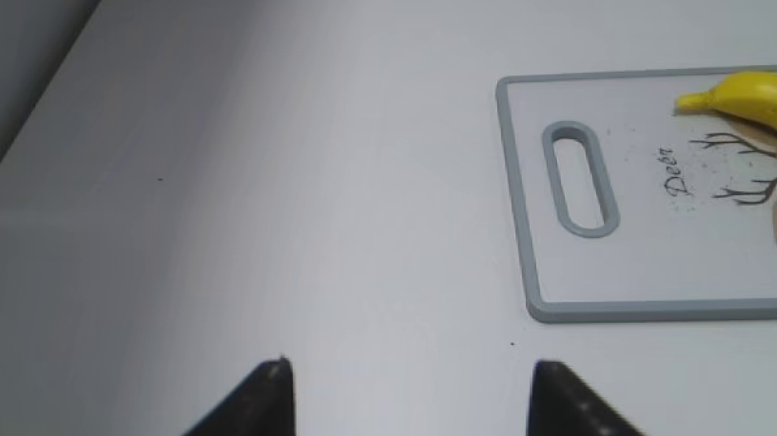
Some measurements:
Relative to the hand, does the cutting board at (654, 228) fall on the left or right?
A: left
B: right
B
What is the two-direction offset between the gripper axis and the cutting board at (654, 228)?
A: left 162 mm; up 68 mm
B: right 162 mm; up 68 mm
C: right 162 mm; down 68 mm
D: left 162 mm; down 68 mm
C
